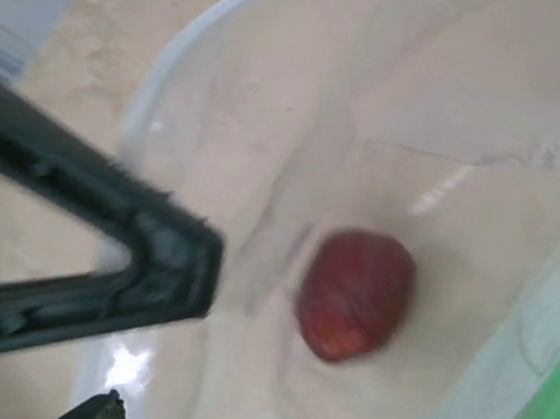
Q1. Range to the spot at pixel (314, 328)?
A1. 38.2 centimetres

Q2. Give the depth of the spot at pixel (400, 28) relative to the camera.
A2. 46.3 centimetres

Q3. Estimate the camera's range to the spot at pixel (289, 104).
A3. 48.3 centimetres

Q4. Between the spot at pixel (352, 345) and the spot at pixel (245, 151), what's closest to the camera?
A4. The spot at pixel (352, 345)

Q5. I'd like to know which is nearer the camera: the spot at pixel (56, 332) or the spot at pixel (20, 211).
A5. The spot at pixel (56, 332)

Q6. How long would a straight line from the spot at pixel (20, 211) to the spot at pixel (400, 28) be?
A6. 36.3 centimetres

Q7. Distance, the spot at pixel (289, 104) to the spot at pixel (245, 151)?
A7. 5.0 centimetres

